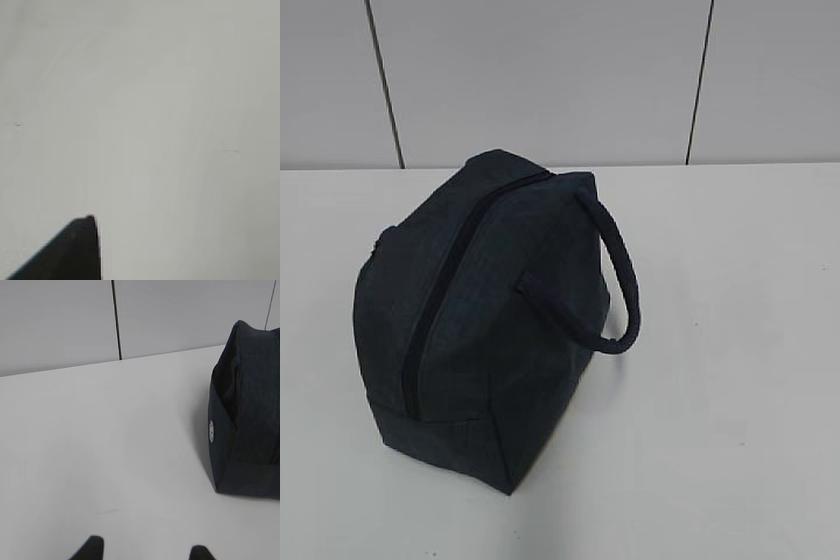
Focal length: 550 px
Who's closer to the camera, the surface at column 128, row 237 or the surface at column 213, row 50? Answer in a sentence.
Comparing how far the surface at column 128, row 237 and the surface at column 213, row 50 are from the camera, the nearer is the surface at column 128, row 237.

Length of the straight line joining the surface at column 104, row 126 and the surface at column 33, row 92? Answer in a sentence.
Going straight from the surface at column 104, row 126 to the surface at column 33, row 92 covers 64 millimetres.

What's the distance from my viewpoint to the surface at column 53, row 55? Answer in a sentence.
The surface at column 53, row 55 appears at a camera distance of 453 millimetres.

From the camera, how far is the surface at column 196, row 70? Answer in a sentence.
The distance between the lens and the surface at column 196, row 70 is 432 millimetres.

I need to know if the surface at column 104, row 126 is closer than 300 millimetres to the camera.
no

Quick one: depth of the surface at column 240, row 181? Answer in a sentence.
The estimated depth of the surface at column 240, row 181 from the camera is 374 millimetres.

What distance separates the surface at column 33, row 92 from the camera? Answer in a sentence.
From the viewpoint of this photo, the surface at column 33, row 92 is 434 millimetres away.

